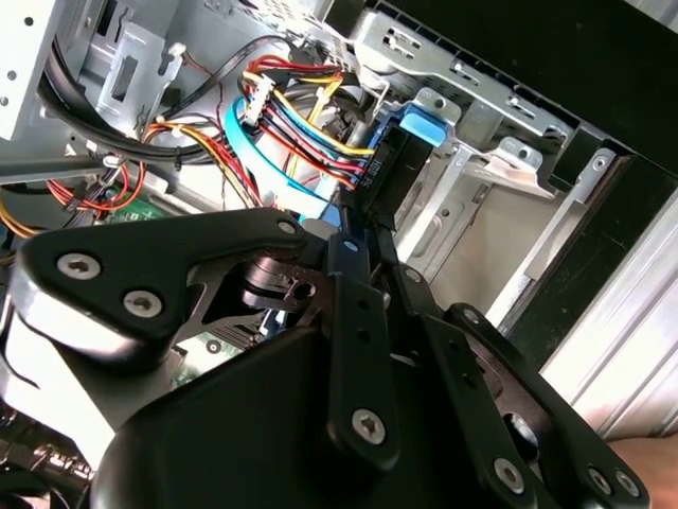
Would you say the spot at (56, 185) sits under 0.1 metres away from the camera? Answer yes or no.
no
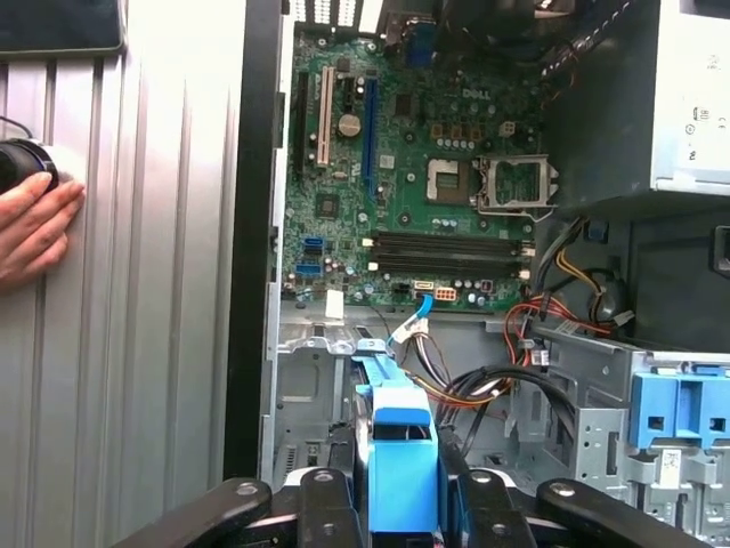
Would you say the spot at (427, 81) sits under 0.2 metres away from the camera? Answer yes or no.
no
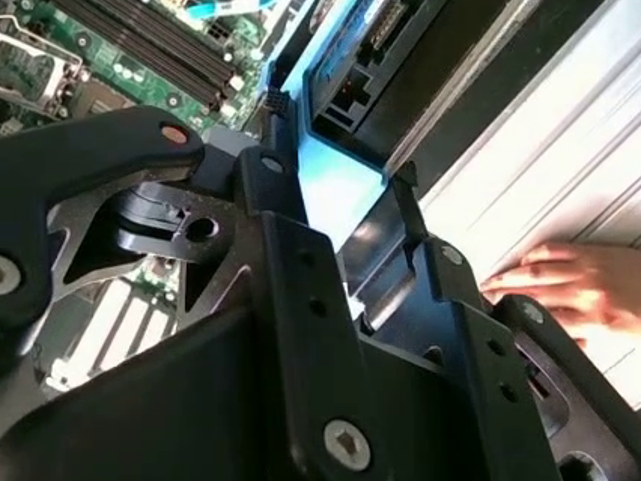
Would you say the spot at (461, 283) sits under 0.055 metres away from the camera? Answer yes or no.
no
